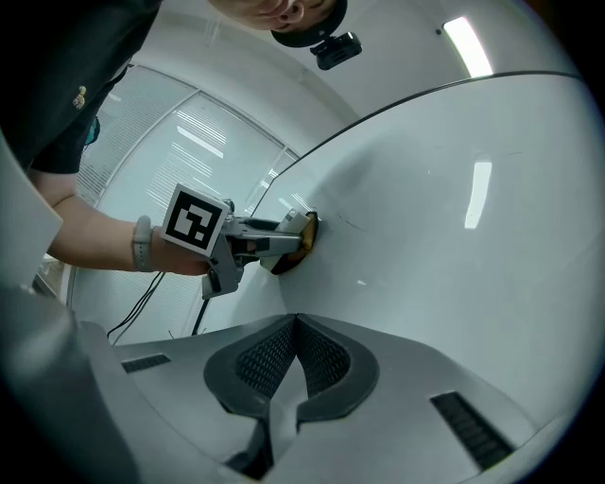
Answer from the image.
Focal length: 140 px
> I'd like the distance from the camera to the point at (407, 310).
That's 3.5 inches.
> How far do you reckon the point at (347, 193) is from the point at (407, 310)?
About 7.3 inches.
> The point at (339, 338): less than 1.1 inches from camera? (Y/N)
N
